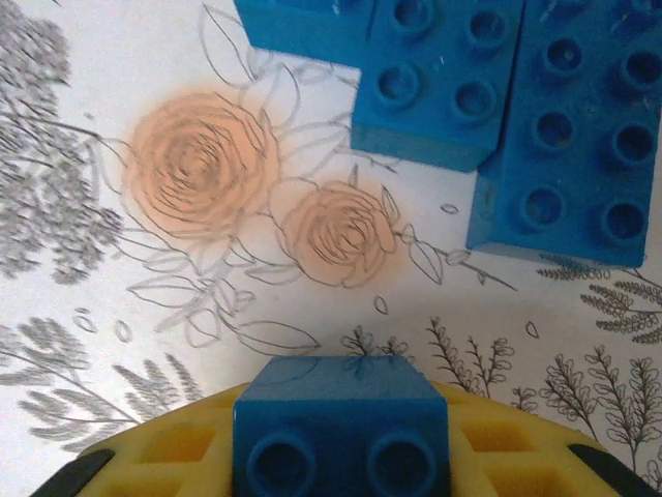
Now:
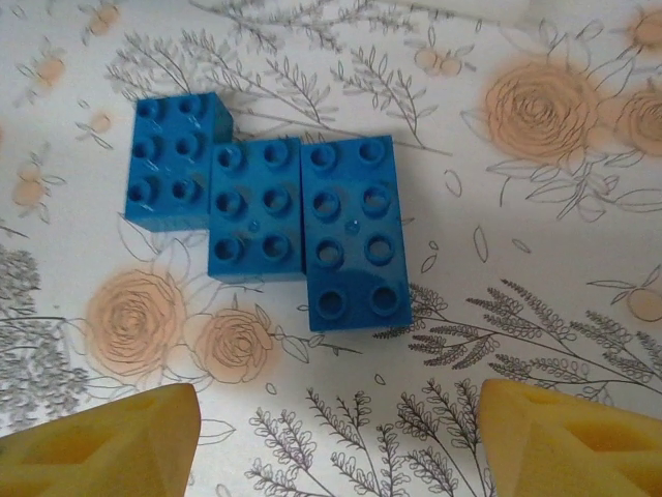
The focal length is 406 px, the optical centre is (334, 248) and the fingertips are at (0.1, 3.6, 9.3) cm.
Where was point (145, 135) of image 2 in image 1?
out of view
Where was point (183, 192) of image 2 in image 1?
out of view
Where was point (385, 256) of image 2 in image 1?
[639, 160]
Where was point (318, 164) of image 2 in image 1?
out of view
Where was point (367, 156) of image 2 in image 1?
[647, 3]
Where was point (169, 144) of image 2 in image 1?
out of view
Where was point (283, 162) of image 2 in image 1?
out of view
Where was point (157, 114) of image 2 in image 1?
out of view
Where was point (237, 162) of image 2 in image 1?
out of view
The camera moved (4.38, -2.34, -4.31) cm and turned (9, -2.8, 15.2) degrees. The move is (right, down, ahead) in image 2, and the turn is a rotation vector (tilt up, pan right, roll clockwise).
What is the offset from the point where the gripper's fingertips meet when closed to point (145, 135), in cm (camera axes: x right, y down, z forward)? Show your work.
Match in image 1: out of view, so can't triangulate
Depth ≈ 14.7 cm
Right of the camera = (x - centre x) * depth / focal length = (145 - 334) * 14.7 / 406 = -6.8 cm
Down from the camera = (y - centre y) * depth / focal length = (135 - 248) * 14.7 / 406 = -4.1 cm
Offset = (right, down, depth) - fingertips = (-6.8, -4.1, 14.7) - (0.1, 3.6, 9.3) = (-6.9, -7.7, 5.4) cm
Between the fingers? no
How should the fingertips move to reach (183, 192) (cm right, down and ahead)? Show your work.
Match in image 1: out of view, so can't triangulate
Depth ≈ 14.0 cm
Right of the camera = (x - centre x) * depth / focal length = (183 - 334) * 14.0 / 406 = -5.2 cm
Down from the camera = (y - centre y) * depth / focal length = (192 - 248) * 14.0 / 406 = -1.9 cm
Offset = (right, down, depth) - fingertips = (-5.2, -1.9, 14.0) - (0.1, 3.6, 9.3) = (-5.3, -5.5, 4.7) cm
Between the fingers? no
